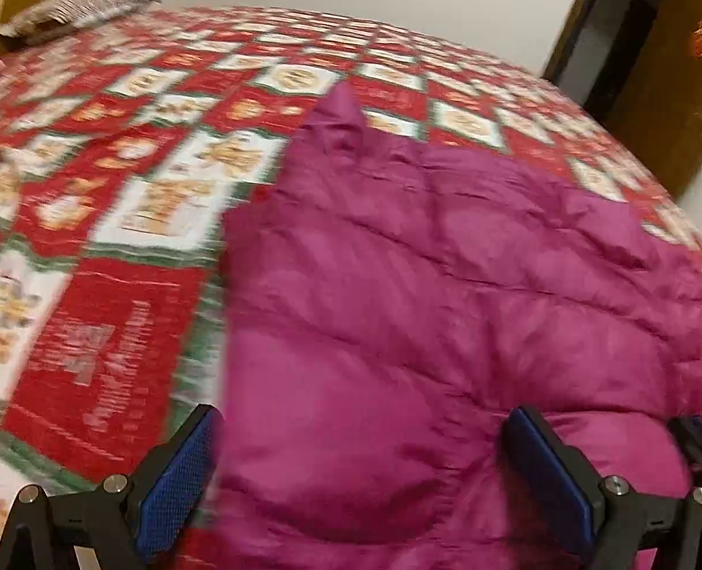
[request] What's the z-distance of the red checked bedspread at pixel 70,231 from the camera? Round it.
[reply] Around 15 cm.
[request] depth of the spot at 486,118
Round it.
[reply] 38 cm or so.
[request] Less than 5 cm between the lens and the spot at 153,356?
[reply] No
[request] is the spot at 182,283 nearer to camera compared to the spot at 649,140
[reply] Yes
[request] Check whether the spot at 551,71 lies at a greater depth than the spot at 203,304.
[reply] Yes
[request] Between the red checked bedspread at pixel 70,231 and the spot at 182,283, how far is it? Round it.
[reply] Approximately 9 cm.
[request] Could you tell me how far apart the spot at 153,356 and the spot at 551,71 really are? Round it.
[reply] Estimated: 250 cm.
